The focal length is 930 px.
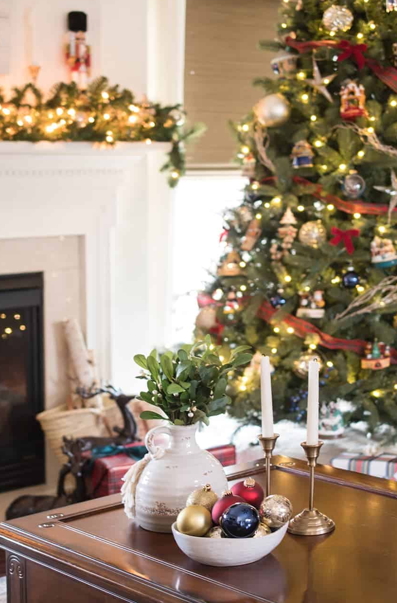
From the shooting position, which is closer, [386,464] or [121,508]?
[121,508]

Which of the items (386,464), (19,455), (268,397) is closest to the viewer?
(268,397)

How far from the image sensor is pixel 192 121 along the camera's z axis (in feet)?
15.7

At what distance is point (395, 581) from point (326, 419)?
2.08m

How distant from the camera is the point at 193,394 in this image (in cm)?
194

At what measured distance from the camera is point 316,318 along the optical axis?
3714mm

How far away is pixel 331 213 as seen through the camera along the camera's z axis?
370 cm

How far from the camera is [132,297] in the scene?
4360mm

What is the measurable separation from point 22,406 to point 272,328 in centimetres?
115

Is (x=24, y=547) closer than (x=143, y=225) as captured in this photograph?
Yes

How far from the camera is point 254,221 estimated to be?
12.5ft

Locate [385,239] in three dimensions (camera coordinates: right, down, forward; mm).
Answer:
(716, -237, 3591)

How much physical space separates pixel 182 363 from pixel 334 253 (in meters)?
1.76

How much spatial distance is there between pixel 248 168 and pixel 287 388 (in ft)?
3.02

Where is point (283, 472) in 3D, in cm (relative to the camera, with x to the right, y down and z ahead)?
(22, 44, 241)

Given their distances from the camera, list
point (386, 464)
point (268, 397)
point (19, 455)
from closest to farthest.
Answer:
point (268, 397) < point (386, 464) < point (19, 455)

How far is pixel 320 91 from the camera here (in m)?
3.69

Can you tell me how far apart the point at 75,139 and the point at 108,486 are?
140cm

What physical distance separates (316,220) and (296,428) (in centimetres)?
150

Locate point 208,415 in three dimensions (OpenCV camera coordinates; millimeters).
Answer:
(21, 239, 1965)

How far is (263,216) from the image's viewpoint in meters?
3.79

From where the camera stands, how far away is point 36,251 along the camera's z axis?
3977 millimetres
